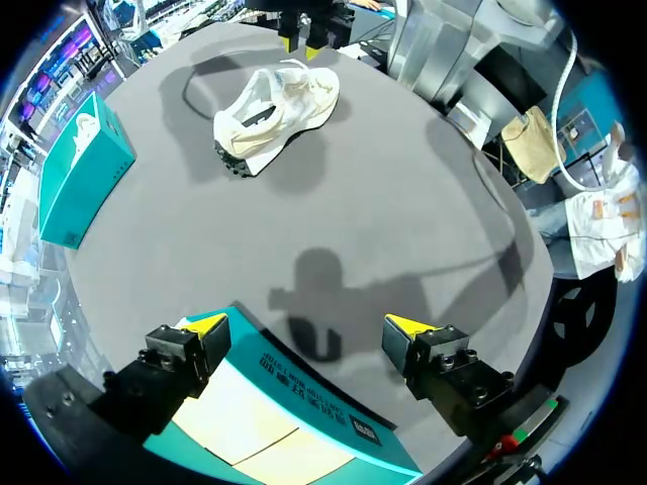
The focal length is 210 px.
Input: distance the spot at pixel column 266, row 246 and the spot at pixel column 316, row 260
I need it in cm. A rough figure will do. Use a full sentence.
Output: The direct distance between the spot at pixel column 266, row 246 and the spot at pixel column 316, row 260 works out to 8 centimeters.
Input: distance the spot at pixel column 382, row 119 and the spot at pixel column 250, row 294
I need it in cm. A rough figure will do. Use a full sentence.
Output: The direct distance between the spot at pixel column 382, row 119 and the spot at pixel column 250, row 294 works out to 41 centimeters.
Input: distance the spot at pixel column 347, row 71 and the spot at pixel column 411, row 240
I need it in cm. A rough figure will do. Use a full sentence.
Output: The direct distance between the spot at pixel column 347, row 71 and the spot at pixel column 411, row 240 works out to 45 centimeters.
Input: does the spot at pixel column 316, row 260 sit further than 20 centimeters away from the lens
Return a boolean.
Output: True
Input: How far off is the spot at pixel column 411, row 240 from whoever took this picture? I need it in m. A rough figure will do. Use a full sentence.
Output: The spot at pixel column 411, row 240 sits 0.33 meters from the camera.
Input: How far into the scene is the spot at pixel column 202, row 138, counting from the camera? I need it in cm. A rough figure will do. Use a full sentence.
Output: The depth of the spot at pixel column 202, row 138 is 35 centimeters.
